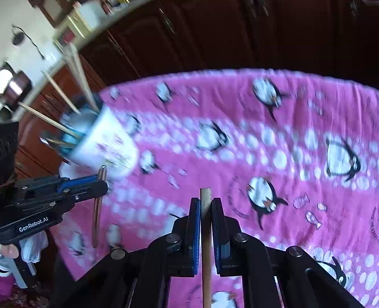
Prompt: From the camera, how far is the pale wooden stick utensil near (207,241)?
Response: 107 millimeters

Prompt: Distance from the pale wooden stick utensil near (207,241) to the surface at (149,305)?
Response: 72 millimeters

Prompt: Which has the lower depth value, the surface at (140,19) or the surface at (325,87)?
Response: the surface at (325,87)

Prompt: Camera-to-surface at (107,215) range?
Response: 272 millimeters

